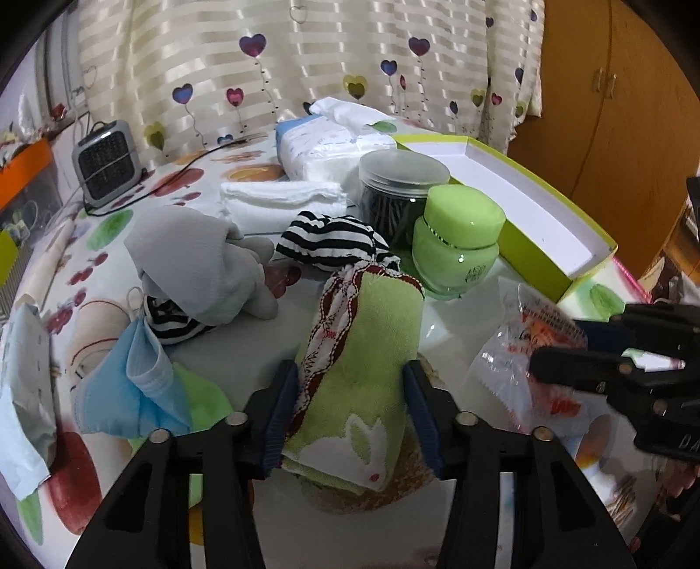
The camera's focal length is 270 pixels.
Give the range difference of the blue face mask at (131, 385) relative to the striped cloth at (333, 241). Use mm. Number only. -72
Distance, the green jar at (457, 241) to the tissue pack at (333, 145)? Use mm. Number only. 130
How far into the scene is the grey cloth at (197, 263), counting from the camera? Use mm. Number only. 117
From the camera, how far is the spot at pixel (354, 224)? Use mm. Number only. 157
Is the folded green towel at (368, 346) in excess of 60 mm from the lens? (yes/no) Yes.
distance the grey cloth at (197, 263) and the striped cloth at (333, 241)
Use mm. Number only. 76
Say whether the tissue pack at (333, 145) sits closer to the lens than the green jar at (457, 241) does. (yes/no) No.
